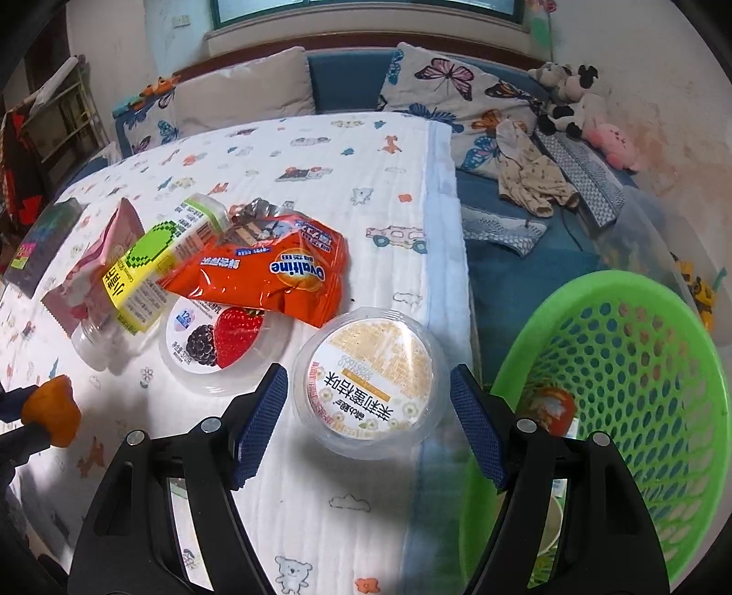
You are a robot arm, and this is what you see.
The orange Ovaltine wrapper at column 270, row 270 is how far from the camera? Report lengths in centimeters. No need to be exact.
15 cm
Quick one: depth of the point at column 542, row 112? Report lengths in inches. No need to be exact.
30 in
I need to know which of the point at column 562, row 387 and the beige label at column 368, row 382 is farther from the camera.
The point at column 562, row 387
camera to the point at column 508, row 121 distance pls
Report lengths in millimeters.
750 mm
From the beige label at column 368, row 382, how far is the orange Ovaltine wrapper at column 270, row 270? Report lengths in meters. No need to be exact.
0.08 m
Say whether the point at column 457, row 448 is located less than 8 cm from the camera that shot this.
No
